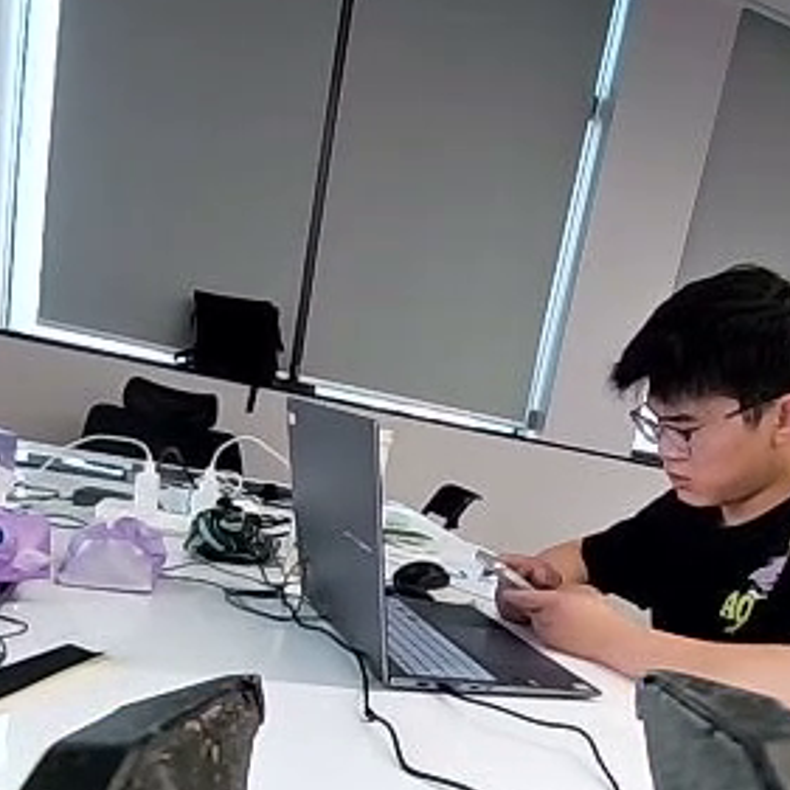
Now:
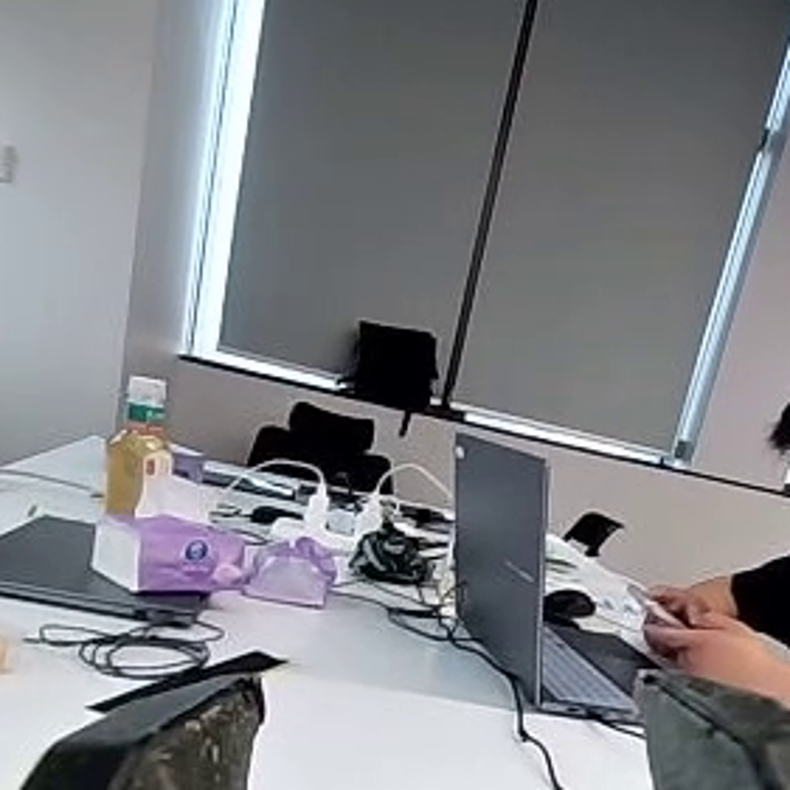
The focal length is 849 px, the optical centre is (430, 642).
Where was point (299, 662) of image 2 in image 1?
[121, 653]
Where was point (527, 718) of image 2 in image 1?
[373, 696]
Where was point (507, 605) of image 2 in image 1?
[351, 579]
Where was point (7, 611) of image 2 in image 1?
out of view
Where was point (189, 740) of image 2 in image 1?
on the gripper
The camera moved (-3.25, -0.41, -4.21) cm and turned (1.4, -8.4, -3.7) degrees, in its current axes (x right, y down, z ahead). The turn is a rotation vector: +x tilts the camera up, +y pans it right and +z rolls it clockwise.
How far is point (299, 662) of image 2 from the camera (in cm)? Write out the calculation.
Match in image 1: (121, 653)
Lens distortion: small
Without the rotation = (121, 653) rotated by (-1.4, 8.4, 3.7) degrees = (255, 658)
Shift in x = 255 - 299 = -44 px
Pixels from centre = 255 - 430 = -175 px
Depth = (focal length * move right - pixels from centre * move ahead) / shift = (849 * (-3.25) - (-175) * (-4.21)) / (-44) = (-2759.25 - 736.75) / (-44) = -3496 / (-44) = 79.5 cm
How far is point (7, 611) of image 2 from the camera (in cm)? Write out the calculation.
Match in image 1: out of view, so can't triangulate
Depth: about 74.7 cm
